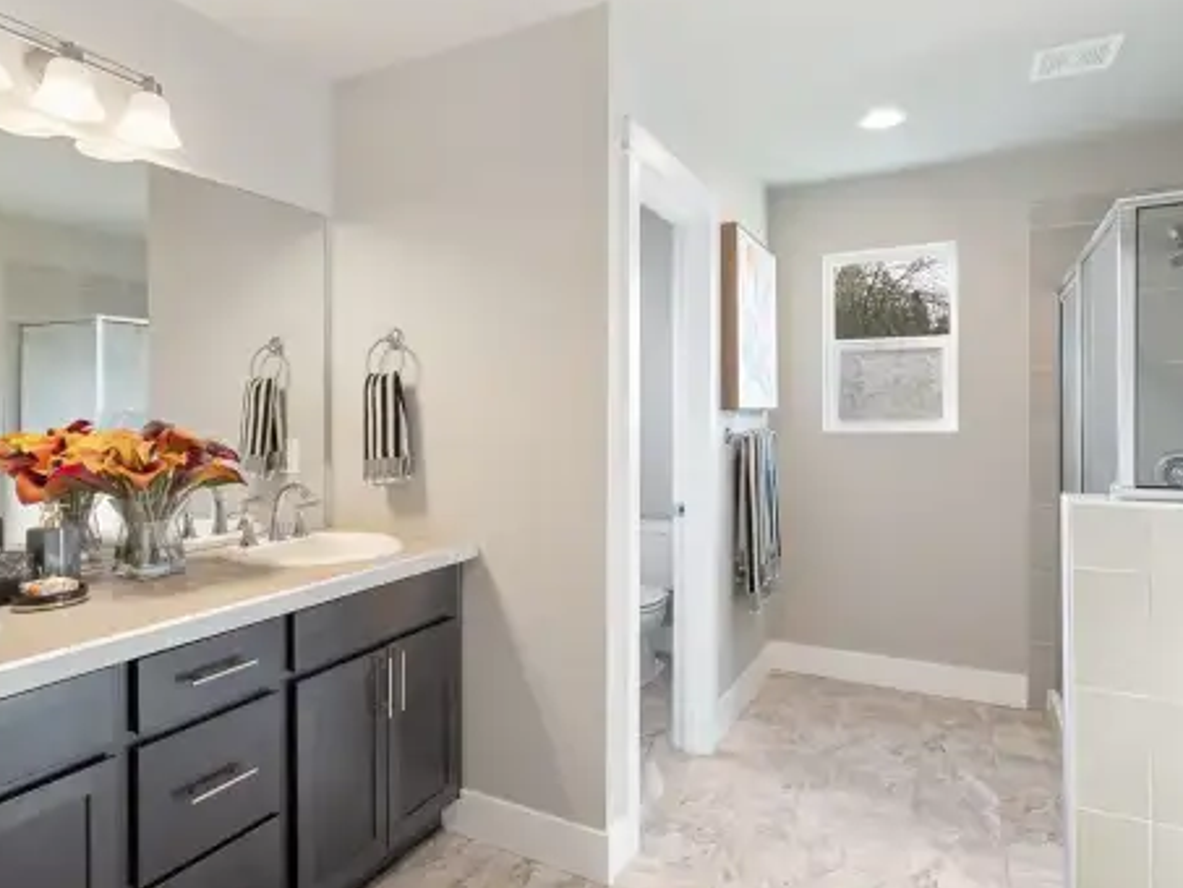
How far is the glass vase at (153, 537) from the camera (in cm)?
192.2
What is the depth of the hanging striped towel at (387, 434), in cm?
241.4
